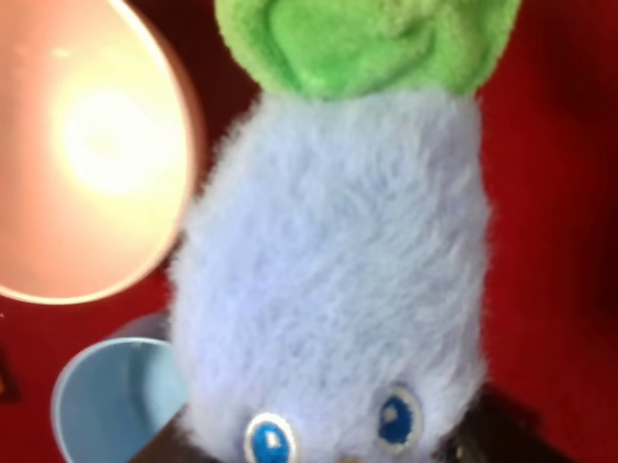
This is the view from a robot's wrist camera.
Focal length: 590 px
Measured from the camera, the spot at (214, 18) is 287 millimeters away.
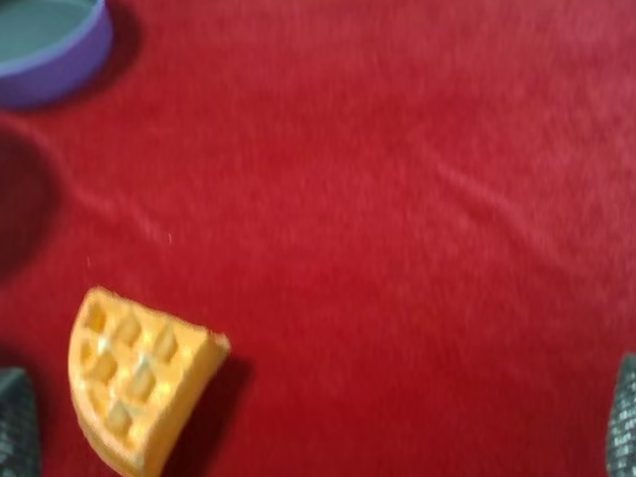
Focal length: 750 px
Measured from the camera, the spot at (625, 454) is 109 millimeters away.
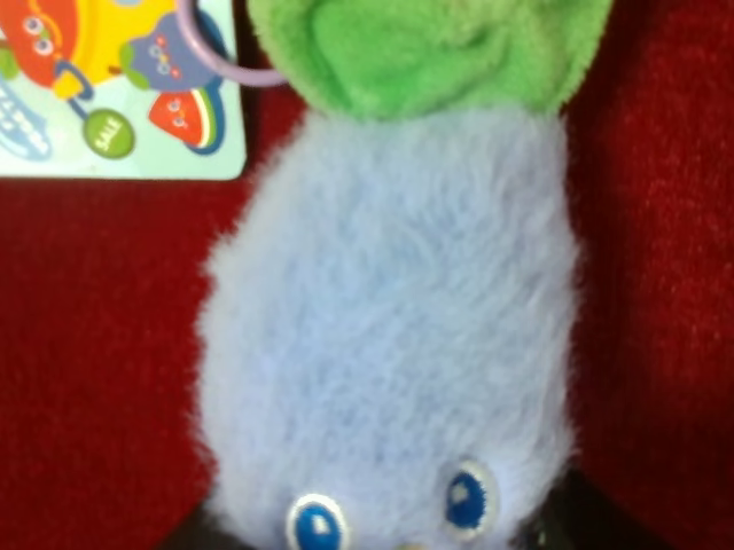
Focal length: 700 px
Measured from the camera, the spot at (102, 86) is 112 millimeters away.
